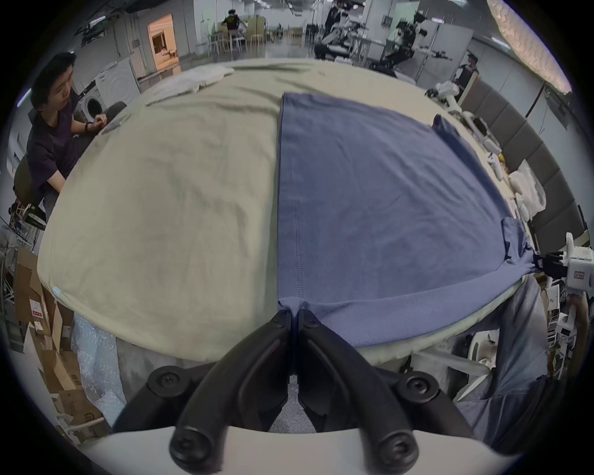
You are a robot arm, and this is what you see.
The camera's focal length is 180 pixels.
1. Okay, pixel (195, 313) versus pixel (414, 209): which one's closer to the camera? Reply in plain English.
Pixel (195, 313).
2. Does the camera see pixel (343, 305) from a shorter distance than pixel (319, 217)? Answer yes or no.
yes
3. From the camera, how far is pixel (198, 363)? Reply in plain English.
Looks like 11.8 centimetres.
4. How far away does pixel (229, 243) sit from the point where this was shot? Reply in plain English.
The depth is 16.3 centimetres.
